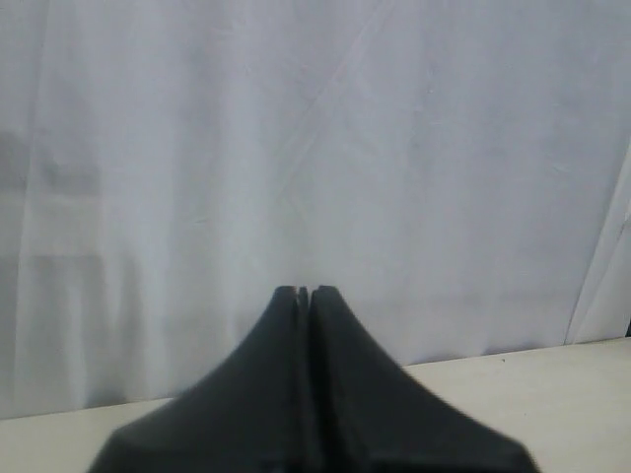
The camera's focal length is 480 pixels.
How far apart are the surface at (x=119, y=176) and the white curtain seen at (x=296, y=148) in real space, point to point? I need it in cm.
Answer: They're about 21.8 cm apart.
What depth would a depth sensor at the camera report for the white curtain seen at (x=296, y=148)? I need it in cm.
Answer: Depth: 63.5 cm.
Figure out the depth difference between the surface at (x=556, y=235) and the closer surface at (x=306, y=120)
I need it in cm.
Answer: About 20.3 cm.
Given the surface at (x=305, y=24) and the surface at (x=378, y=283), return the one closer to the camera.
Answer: The surface at (x=305, y=24) is closer to the camera.
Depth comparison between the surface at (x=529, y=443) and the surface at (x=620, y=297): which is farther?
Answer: It would be the surface at (x=620, y=297).
